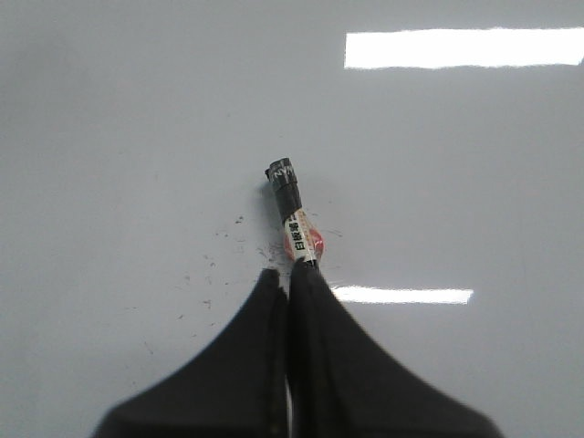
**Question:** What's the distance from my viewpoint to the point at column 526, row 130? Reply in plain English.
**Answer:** 37.5 cm or so.

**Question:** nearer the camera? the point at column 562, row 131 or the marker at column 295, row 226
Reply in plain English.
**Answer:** Closer: the marker at column 295, row 226

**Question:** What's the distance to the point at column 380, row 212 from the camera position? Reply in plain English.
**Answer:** Around 35.6 cm.

